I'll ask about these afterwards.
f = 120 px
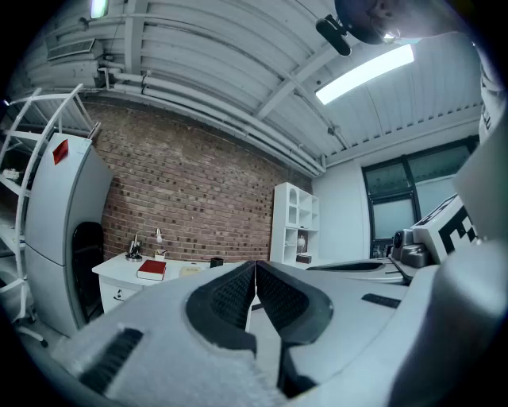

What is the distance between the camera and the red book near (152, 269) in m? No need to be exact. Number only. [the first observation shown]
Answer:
0.6
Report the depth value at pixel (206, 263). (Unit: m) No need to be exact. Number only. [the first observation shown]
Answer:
1.2
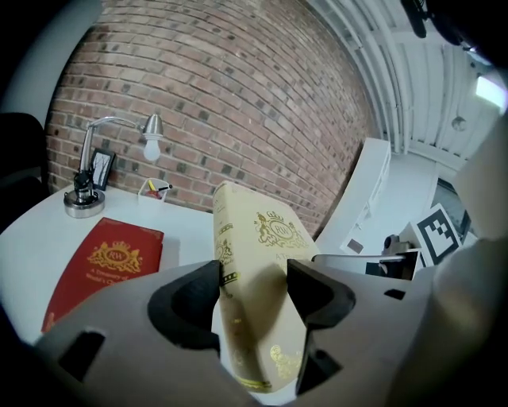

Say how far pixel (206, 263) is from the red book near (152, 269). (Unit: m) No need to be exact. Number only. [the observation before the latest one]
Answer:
0.6
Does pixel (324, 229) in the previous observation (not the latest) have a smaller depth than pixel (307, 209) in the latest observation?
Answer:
No
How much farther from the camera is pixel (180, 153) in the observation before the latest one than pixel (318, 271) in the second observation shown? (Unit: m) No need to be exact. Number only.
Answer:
1.2
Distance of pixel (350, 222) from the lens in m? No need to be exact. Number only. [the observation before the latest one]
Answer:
1.8
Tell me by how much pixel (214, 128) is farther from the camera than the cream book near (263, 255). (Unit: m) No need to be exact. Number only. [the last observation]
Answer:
0.3
